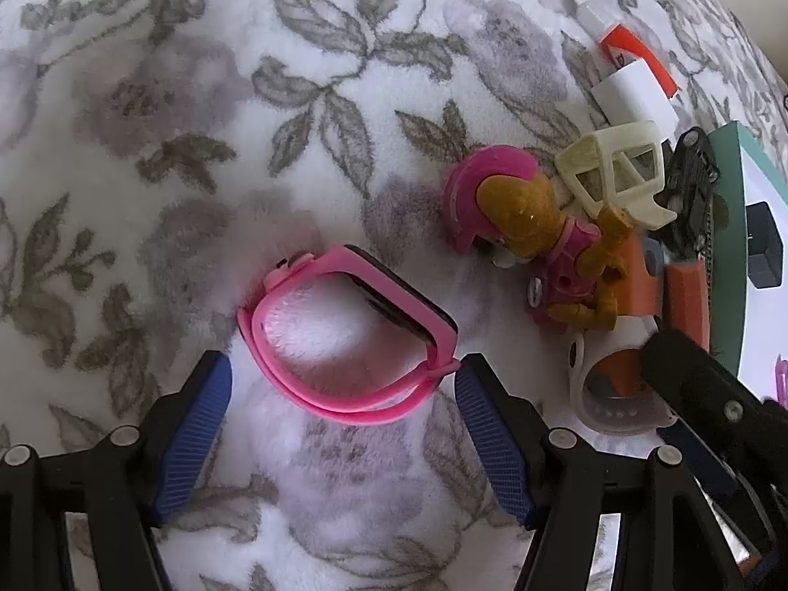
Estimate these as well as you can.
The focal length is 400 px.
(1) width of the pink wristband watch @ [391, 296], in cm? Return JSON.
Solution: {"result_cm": 6.6}
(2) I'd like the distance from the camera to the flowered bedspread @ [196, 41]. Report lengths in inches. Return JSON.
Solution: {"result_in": 5.6}
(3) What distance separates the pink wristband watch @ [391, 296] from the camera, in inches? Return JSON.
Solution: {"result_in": 4.4}
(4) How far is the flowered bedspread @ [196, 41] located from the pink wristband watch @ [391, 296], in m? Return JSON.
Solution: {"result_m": 0.128}
